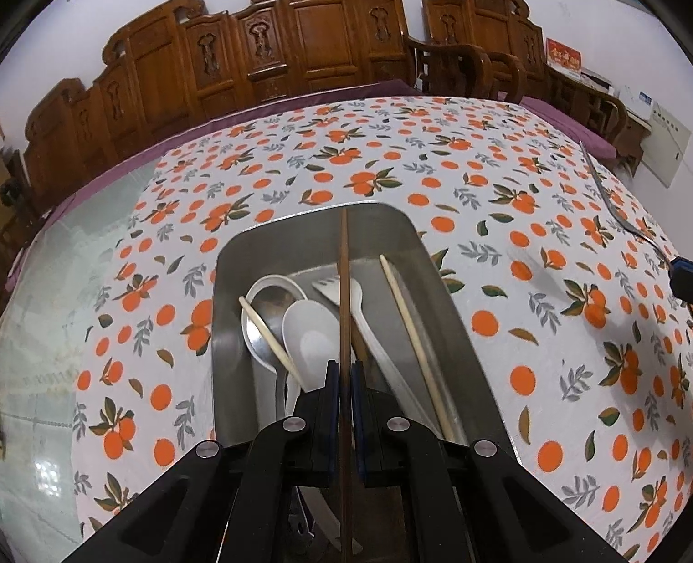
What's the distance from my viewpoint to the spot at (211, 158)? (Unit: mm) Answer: Looks like 383 millimeters.
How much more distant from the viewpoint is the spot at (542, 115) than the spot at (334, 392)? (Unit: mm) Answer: Approximately 628 millimeters.
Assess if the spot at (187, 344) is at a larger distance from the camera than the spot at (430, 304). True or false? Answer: true
